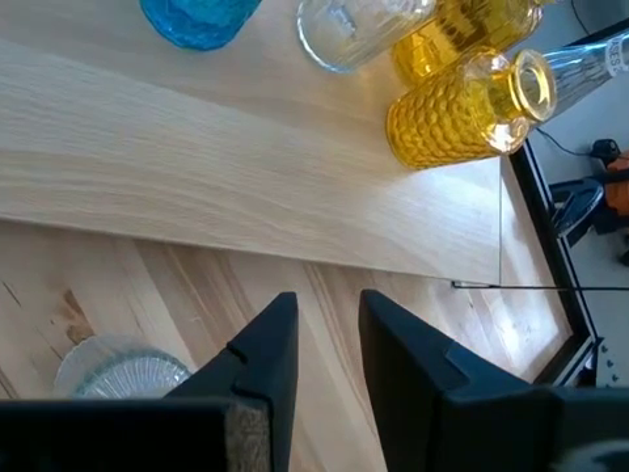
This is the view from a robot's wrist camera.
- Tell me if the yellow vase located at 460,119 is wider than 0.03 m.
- Yes
